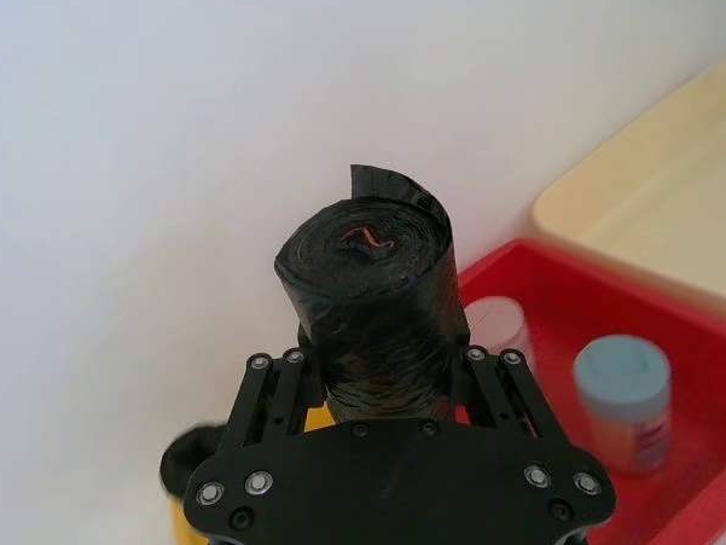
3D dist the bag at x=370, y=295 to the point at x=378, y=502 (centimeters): 5.3
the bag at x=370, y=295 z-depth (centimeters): 13.4
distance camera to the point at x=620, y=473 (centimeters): 30.0
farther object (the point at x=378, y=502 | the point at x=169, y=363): point at x=169, y=363
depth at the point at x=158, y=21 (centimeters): 26.8
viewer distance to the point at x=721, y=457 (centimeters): 28.4
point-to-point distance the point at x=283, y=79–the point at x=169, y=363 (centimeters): 20.3
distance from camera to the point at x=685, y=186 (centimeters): 48.6
